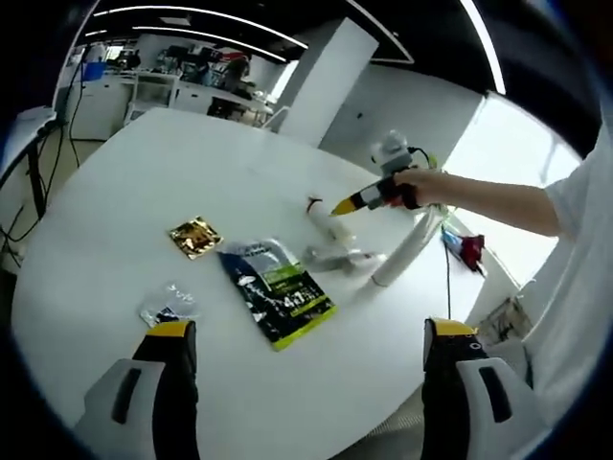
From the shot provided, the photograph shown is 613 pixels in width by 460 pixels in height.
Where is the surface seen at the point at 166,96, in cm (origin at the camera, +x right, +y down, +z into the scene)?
(-121.8, -112.0, 109.5)

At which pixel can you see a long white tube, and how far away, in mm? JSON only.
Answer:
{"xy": [402, 251], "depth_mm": 285}

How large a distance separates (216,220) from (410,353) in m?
0.39

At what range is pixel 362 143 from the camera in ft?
10.09

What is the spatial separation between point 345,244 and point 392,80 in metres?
3.63

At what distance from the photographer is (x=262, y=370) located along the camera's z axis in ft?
0.54

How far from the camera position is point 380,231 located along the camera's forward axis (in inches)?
23.81

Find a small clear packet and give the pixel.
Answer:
(168, 307)

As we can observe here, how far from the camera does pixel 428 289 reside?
46.3 cm

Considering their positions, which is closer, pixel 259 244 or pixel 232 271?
pixel 232 271

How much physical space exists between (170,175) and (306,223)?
307mm

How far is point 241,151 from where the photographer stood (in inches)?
23.37

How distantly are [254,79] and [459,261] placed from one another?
6540mm

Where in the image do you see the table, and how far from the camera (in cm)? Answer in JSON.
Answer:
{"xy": [144, 172], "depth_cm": 29.2}

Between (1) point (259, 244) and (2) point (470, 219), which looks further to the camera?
(2) point (470, 219)

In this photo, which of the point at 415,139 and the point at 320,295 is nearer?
the point at 320,295

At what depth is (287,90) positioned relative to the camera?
250.9 centimetres

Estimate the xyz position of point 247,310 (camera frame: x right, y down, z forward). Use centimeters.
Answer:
(-7.3, 9.4, 21.3)

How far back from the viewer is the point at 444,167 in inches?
82.64

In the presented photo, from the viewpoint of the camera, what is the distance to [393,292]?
1.242 feet

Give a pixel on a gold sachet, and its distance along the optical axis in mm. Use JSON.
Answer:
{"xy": [194, 237], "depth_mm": 254}
